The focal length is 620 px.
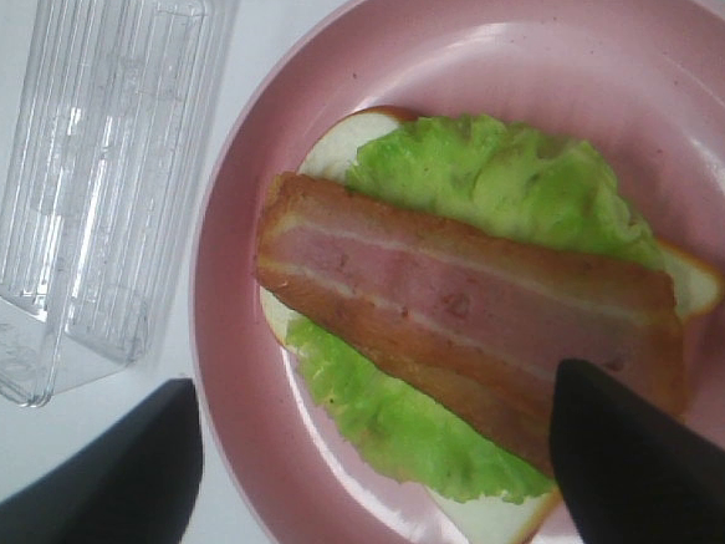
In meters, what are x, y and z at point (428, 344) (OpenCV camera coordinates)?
(0.019, 0.021, 0.182)

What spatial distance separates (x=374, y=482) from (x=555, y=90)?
0.465 ft

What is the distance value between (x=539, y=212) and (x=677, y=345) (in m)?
0.047

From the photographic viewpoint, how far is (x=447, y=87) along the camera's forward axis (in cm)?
20.1

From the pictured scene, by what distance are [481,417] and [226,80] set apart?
0.573 ft

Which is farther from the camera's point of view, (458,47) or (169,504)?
(458,47)

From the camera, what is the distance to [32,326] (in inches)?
12.61

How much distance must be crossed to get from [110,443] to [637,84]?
0.522ft

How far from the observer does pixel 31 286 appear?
1.071 feet

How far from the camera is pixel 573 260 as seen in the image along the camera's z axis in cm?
16.1

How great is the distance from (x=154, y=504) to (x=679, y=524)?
74mm

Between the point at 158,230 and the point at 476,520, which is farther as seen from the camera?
the point at 158,230

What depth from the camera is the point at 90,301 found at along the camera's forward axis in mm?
300

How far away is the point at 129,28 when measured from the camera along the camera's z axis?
0.285 meters

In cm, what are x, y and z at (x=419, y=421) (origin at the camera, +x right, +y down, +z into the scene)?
(1.7, 4.5, 18.9)

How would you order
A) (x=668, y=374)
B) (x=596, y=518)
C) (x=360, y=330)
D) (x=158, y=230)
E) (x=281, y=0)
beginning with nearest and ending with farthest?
(x=596, y=518)
(x=668, y=374)
(x=360, y=330)
(x=281, y=0)
(x=158, y=230)

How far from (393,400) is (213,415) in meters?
0.068

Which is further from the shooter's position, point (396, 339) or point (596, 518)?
point (396, 339)

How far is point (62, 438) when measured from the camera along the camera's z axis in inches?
12.40

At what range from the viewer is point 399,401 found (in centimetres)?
19.3

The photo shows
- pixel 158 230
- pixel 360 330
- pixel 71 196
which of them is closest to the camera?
pixel 360 330

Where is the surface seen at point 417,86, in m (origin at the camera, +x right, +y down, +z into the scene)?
(0.018, -0.062, 0.207)

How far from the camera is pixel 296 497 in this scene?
22.1 centimetres
